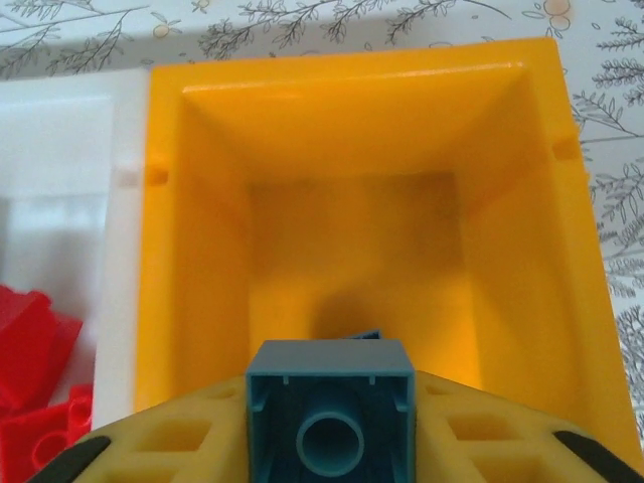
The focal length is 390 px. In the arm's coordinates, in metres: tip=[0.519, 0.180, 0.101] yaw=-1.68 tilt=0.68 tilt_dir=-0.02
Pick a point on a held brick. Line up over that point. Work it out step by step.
Held brick: at (330, 401)
Where the gripper would land: (330, 390)
Gap right in the picture ≈ 0.001 m
Gap up in the picture ≈ 0.000 m
Picture right, in the arm's axes = (cos(yaw), sin(yaw)) = (cos(-1.68), sin(-1.68)) = (-0.109, -0.994)
Picture up, in the arm's axes = (-sin(yaw), cos(yaw)) = (0.994, -0.109)
Move = gap right × picture right + gap up × picture up = 0.001 × (-0.109, -0.994) + 0.000 × (0.994, -0.109) = (0.000, -0.001) m
New position = tip + move = (0.519, 0.180) + (0.000, -0.001) = (0.519, 0.179) m
Distance to move = √(0.000² + (-0.001)²) = 0.001 m
Lined up already (within 0.02 m)? 0.001 < 0.02, so yes
